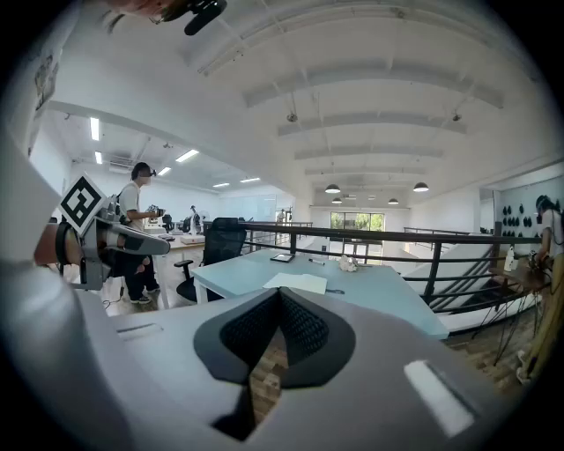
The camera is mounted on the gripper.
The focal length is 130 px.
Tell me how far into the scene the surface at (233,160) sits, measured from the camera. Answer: 2.51 meters
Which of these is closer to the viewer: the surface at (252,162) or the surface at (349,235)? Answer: the surface at (349,235)
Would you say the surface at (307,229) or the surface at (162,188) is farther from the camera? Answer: the surface at (162,188)
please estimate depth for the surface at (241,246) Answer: 1.48 meters
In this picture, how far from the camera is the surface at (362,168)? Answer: 4.65 meters
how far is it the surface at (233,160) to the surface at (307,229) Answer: 2.22 meters
